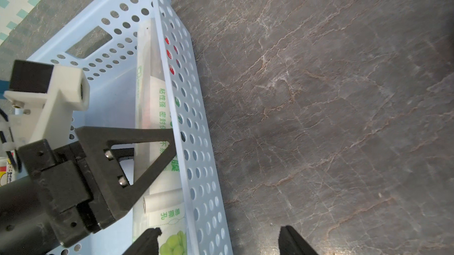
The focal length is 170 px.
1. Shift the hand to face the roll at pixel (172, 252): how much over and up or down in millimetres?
40 to the left, 53 down
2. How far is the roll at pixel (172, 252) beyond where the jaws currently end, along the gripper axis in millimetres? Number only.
28
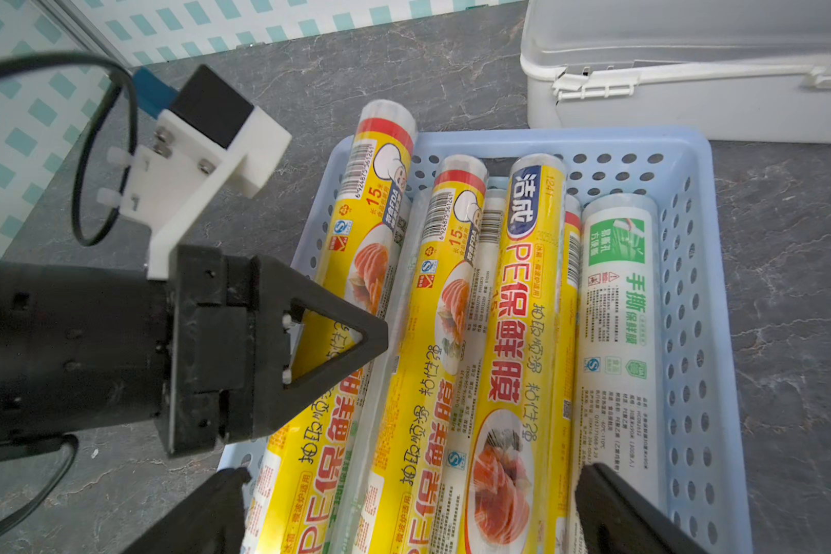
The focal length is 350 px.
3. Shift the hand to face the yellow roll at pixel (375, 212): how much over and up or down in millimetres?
21 to the left, 38 up
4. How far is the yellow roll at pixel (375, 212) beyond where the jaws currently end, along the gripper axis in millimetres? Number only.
146
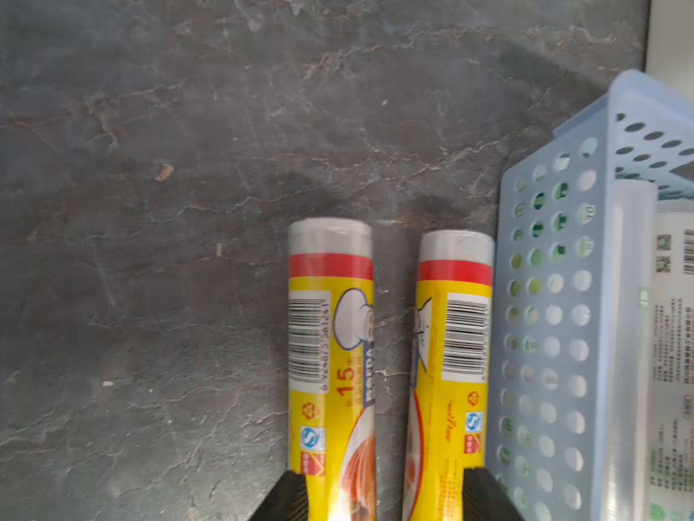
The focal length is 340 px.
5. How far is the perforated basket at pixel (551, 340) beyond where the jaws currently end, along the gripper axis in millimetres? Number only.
77
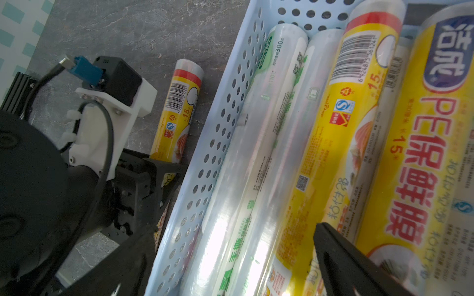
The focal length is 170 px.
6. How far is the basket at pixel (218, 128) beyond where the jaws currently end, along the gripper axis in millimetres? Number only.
92
